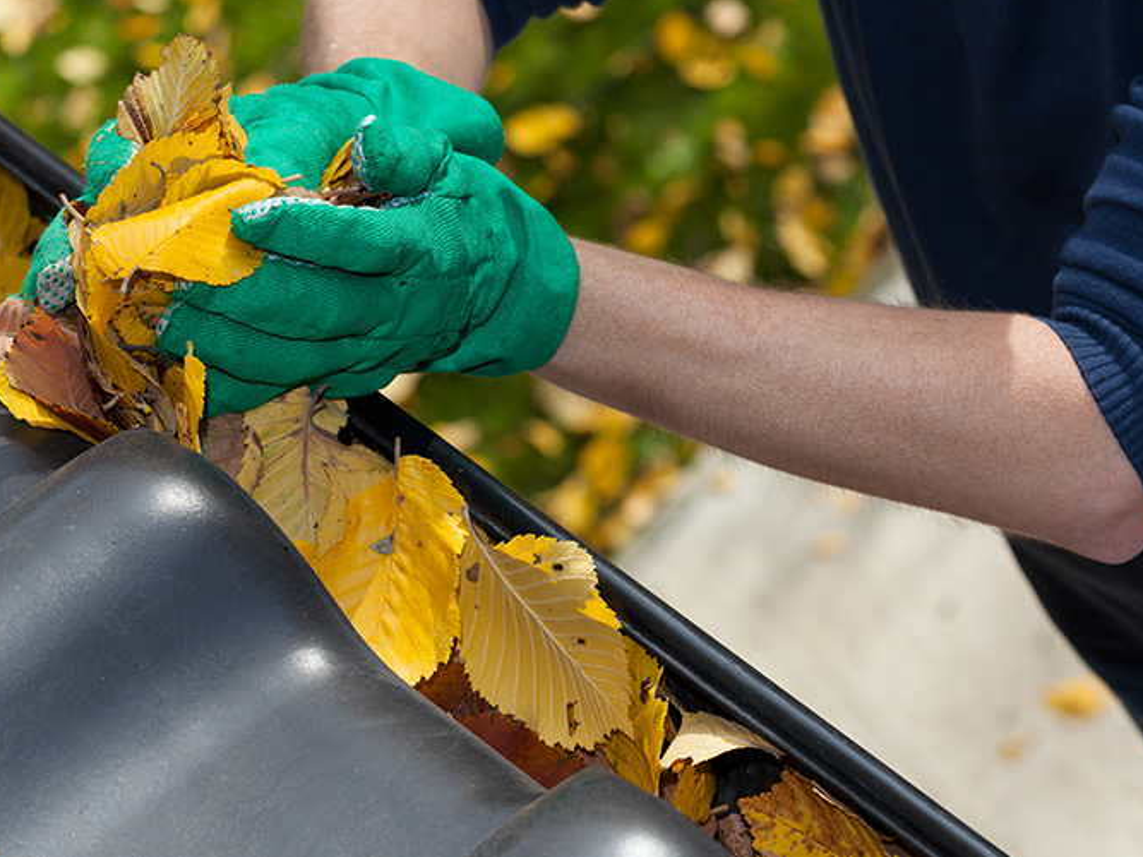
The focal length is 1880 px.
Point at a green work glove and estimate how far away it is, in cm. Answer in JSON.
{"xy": [290, 143], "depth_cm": 65.1}
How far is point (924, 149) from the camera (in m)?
0.886
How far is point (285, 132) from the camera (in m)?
0.653
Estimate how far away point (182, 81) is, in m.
0.601
